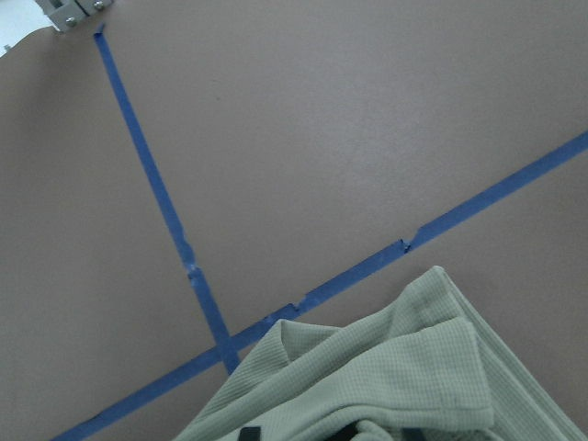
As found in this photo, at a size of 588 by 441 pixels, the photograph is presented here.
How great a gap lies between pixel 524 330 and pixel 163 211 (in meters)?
0.24

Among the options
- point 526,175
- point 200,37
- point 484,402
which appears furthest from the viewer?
point 200,37

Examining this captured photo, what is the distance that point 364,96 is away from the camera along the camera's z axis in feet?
1.03

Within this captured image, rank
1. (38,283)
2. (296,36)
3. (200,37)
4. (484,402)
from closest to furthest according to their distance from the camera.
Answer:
(484,402) → (38,283) → (296,36) → (200,37)

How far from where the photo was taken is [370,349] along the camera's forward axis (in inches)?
8.45

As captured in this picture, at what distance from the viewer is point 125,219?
320 mm

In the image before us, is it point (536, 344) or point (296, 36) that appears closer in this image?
point (536, 344)

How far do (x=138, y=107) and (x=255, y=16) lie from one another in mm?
132

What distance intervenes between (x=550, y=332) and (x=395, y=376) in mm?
86

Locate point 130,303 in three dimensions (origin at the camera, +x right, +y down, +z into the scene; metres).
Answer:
(-0.111, 0.057, 0.288)

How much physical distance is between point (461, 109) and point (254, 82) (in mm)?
161

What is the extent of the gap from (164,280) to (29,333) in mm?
106

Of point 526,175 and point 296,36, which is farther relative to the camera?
point 296,36

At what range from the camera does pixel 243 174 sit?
0.31 metres

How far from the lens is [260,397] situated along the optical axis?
23.3cm

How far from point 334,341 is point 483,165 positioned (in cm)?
14.3

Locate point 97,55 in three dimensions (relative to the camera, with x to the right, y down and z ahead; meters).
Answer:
(-0.192, -0.159, 0.413)

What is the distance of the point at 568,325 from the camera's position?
0.22 meters

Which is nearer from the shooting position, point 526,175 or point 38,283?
point 526,175

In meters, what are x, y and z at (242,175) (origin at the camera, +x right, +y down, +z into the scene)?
(-0.039, -0.032, 0.310)

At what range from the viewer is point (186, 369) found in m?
0.26

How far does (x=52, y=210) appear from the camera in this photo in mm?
341

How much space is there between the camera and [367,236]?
0.27 metres
